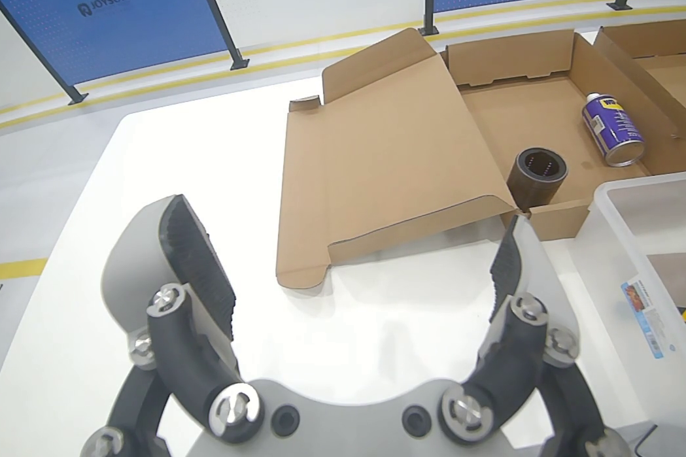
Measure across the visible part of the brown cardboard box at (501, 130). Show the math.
Physical span ≈ 48.8 cm
Edges: (283, 173), (652, 101)
Span in the image = √((652 − 283)² + (173 − 101)²) = 376 px
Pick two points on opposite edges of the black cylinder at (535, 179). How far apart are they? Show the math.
Physical span ≈ 4.9 cm
Edges: (513, 165), (555, 192)
Span in the image = √((555 − 513)² + (192 − 165)²) = 50 px
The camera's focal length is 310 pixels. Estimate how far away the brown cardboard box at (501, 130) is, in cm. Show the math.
Depth = focal length × physical span / span in the image = 310 × 48.8 / 376 = 40.2 cm
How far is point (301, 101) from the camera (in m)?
0.540
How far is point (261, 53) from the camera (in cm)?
243.7
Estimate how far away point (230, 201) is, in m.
0.450
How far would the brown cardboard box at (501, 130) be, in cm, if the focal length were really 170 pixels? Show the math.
Depth = focal length × physical span / span in the image = 170 × 48.8 / 376 = 22.1 cm
